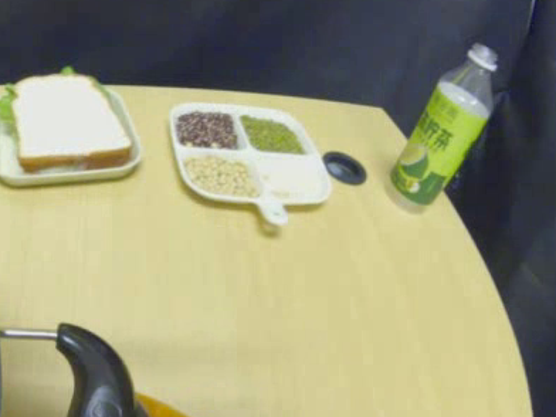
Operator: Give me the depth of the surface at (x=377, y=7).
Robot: 694 mm
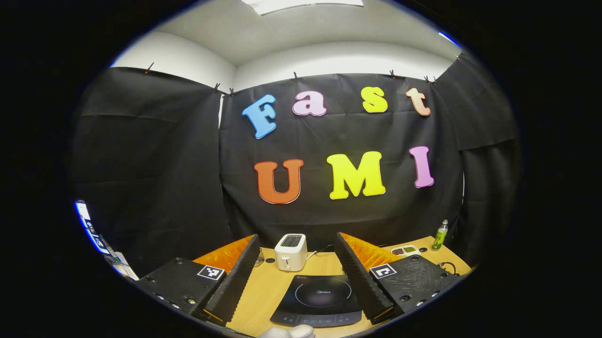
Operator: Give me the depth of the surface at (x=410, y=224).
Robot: 679 mm
